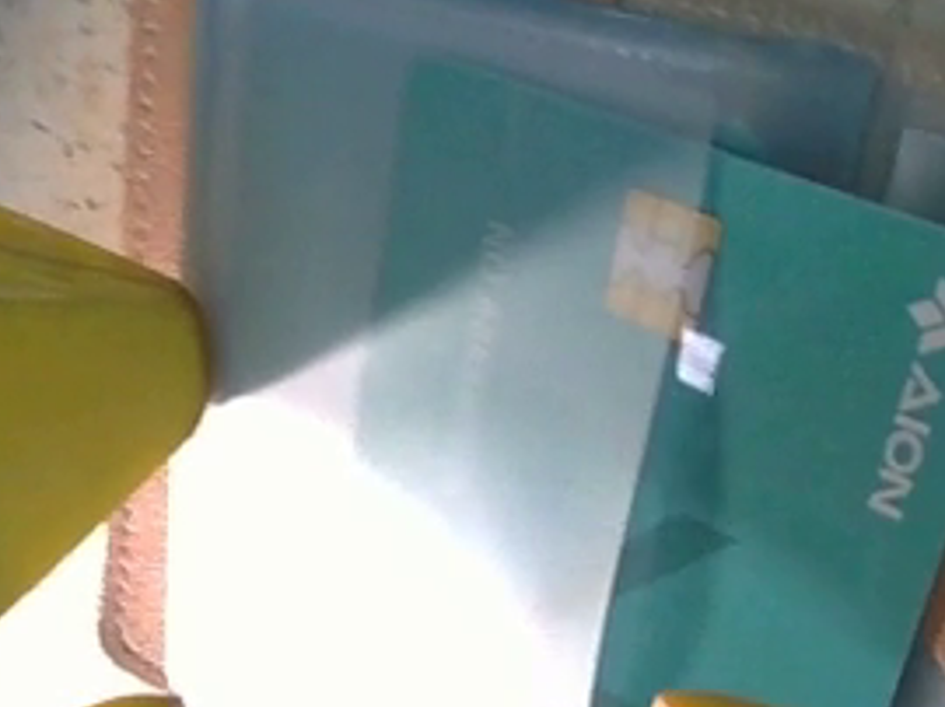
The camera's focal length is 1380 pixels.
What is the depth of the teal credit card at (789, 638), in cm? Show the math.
Real span ≈ 2.7 cm
Edges: (613, 580), (899, 675)
Span in the image = √((899 - 613)² + (675 - 580)²) = 301 px
Distance = focal length · real span / span in the image = 1380 · 2.7 / 301 = 12.4 cm
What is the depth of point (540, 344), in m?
0.13
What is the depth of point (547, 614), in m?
0.14
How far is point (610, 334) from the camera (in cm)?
12.7
